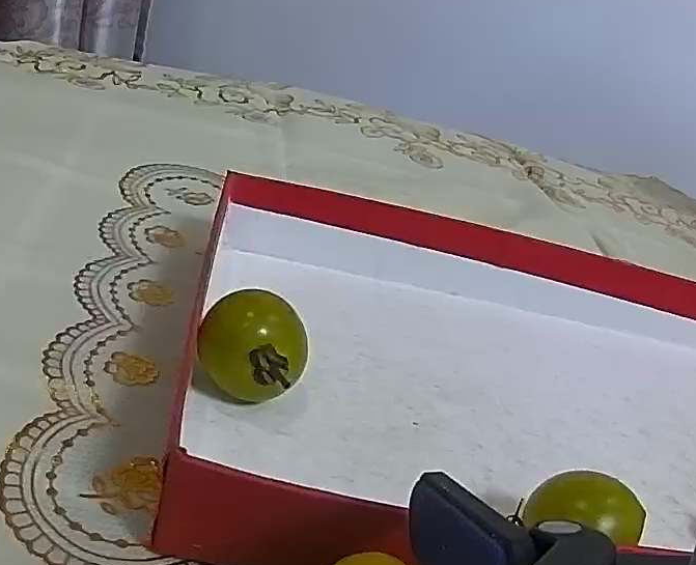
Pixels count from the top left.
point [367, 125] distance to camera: 0.580 metres
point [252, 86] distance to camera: 0.592 metres
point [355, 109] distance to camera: 0.610 metres
